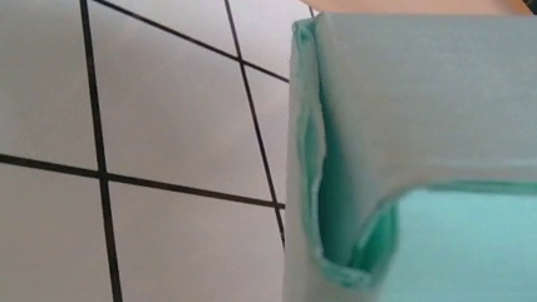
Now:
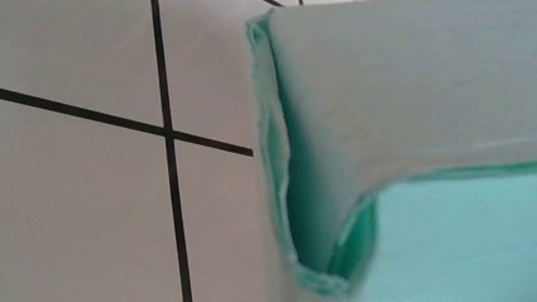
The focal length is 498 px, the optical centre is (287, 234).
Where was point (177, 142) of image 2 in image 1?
[112, 183]
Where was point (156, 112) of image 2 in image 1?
[90, 156]
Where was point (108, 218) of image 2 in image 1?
[43, 260]
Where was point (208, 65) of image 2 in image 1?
[145, 111]
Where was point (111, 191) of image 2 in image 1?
[46, 234]
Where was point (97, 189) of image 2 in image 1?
[32, 233]
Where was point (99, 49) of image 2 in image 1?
[36, 101]
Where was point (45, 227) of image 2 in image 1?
out of view
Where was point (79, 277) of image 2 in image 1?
out of view
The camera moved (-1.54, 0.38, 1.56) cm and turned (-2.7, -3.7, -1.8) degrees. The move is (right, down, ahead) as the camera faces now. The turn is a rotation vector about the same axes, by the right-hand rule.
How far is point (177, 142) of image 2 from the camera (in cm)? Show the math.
Same point in image 1: (112, 183)
Lens distortion: small
Without the rotation = (112, 183) rotated by (2.7, 3.7, 1.8) degrees = (148, 156)
Parallax in x = 148 − 177 = -29 px
Pixels from centre = 148 − 287 = -139 px
Depth = (focal length × move right − pixels from centre × move ahead) / parallax = (498 × (-1.54) − (-139) × 1.56) / (-29) = (-766.92 − (-216.84)) / (-29) = -550.08 / (-29) = 19.0 cm
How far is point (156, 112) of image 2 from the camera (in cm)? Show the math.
Same point in image 1: (90, 156)
Lens distortion: small
Without the rotation = (90, 156) rotated by (2.7, 3.7, 1.8) degrees = (128, 128)
Parallax in x = 128 − 156 = -28 px
Pixels from centre = 128 − 287 = -159 px
Depth = (focal length × move right − pixels from centre × move ahead) / parallax = (498 × (-1.54) − (-159) × 1.56) / (-28) = (-766.92 − (-248.04)) / (-28) = -518.88 / (-28) = 18.5 cm
